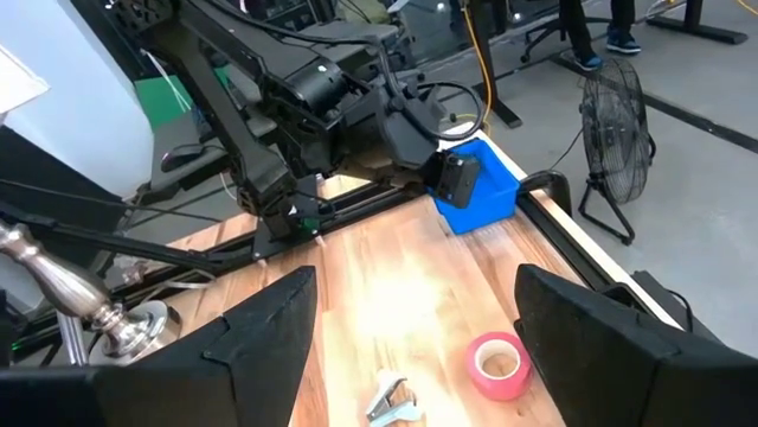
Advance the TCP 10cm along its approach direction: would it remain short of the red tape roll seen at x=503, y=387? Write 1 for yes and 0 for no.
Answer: 1
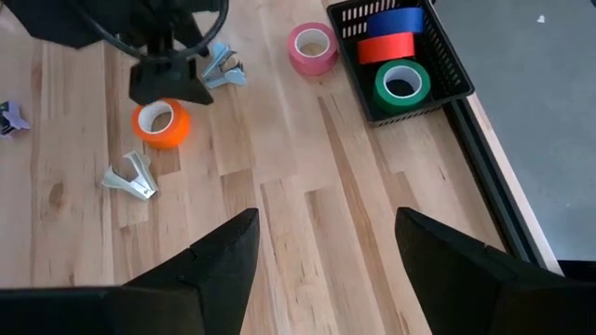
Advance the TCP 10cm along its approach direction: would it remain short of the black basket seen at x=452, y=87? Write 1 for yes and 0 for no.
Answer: 1
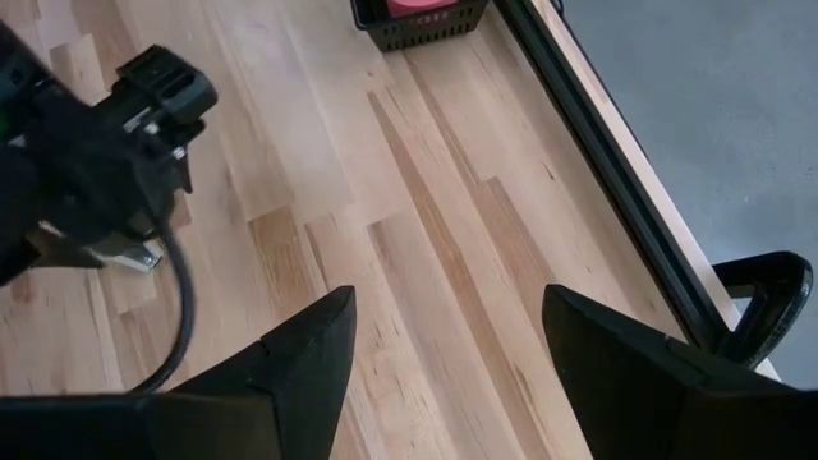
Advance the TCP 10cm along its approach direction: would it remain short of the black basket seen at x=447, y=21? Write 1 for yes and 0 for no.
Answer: 1
